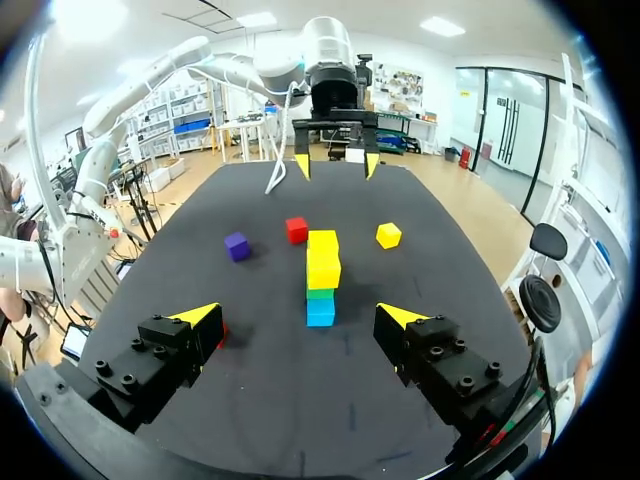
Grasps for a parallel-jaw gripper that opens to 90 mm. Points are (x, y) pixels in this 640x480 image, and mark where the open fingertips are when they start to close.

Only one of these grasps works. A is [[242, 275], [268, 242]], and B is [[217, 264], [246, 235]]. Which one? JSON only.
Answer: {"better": "B", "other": "misses"}

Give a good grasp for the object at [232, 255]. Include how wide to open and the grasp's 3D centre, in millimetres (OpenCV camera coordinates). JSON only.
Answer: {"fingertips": [[222, 257], [251, 244]], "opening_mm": 53, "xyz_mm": [-113, 29, 331]}

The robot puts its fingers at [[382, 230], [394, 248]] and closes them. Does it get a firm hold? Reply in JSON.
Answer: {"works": true}

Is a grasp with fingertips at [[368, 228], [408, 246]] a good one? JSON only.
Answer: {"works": true}

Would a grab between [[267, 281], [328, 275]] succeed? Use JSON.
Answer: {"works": false, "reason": "finger_hits_object"}

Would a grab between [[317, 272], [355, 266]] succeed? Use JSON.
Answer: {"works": false, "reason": "finger_hits_object"}

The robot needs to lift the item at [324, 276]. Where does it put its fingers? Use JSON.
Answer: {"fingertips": [[297, 268], [345, 268]]}

